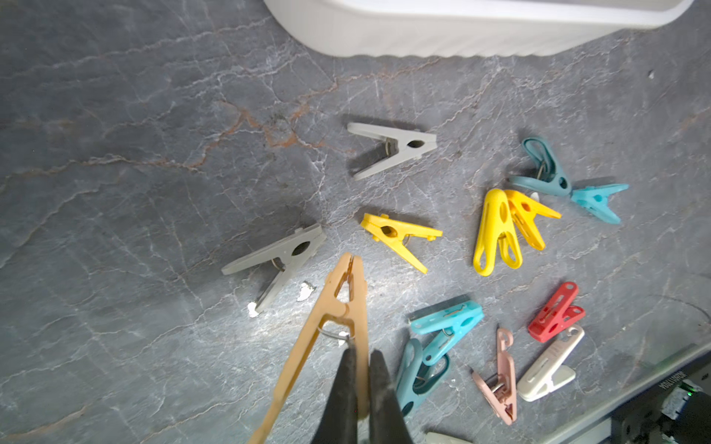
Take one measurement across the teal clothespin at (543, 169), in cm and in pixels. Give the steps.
Real span ≈ 3.1 cm
Opposite edges: (537, 191), (550, 149)
Span in pixels = sqrt((550 - 537)^2 + (191 - 149)^2) = 44 px
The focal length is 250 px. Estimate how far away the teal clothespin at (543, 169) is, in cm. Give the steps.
Depth = focal length * real span / span in pixels = 250 * 3.1 / 44 = 17.6 cm
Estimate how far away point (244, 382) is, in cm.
14.6
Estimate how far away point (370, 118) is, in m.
0.149
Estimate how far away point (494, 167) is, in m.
0.182
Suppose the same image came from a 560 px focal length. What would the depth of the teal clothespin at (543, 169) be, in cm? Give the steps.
Depth = focal length * real span / span in pixels = 560 * 3.1 / 44 = 39.5 cm
